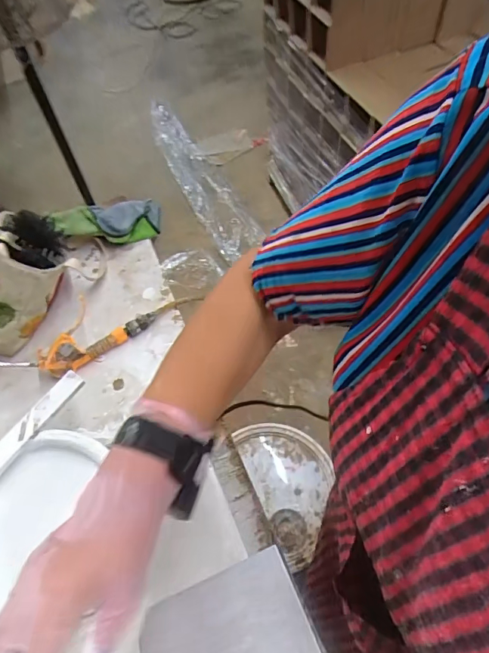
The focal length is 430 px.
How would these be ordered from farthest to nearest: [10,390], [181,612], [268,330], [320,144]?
[320,144]
[10,390]
[268,330]
[181,612]

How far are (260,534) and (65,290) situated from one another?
1.645ft

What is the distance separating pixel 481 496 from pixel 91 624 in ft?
0.758

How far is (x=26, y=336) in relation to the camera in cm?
70.0

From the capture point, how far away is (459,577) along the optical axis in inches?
8.44

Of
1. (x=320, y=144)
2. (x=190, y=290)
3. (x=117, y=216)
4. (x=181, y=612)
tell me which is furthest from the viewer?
(x=190, y=290)

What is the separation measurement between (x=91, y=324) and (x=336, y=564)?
51.2cm

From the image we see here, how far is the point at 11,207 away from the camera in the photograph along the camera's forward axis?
2.228 meters

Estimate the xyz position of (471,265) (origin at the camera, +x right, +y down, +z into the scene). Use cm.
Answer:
(11.0, -3.0, 20.7)

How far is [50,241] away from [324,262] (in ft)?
2.005

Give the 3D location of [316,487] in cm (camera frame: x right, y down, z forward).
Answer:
(15.4, 34.5, 93.0)

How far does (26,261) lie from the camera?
0.741 meters

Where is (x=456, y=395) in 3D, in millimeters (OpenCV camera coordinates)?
(107, 35, 218)

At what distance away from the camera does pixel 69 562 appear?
26.3 cm

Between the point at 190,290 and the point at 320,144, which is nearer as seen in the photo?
the point at 320,144

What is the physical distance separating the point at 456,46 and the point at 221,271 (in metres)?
0.991

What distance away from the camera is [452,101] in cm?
20.5

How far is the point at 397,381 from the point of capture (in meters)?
0.256

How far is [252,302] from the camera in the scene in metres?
0.356

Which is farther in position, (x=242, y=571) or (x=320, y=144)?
(x=320, y=144)

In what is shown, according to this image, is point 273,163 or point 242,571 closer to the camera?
point 242,571

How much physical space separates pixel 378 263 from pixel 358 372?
77 mm

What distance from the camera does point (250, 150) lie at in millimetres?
1963
